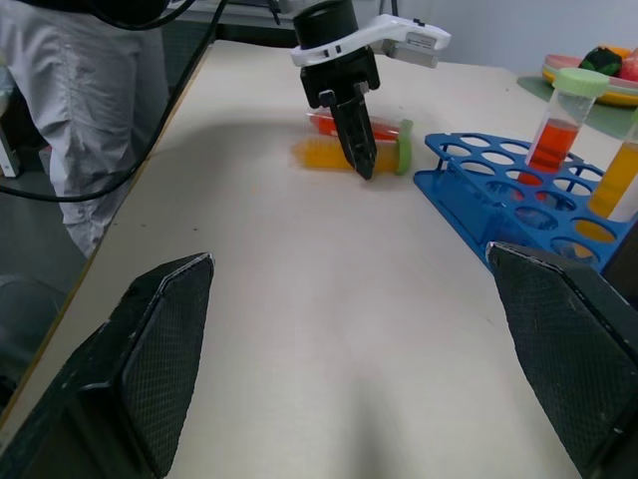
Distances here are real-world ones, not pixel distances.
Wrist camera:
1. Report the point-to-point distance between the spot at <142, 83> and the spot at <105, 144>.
6.3 inches.
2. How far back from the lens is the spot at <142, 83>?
34.6 inches.
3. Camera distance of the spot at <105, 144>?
33.5 inches.
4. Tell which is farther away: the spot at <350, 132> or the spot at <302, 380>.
The spot at <350, 132>.
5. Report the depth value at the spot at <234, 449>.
6.6 inches.
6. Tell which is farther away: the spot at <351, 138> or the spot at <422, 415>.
The spot at <351, 138>.
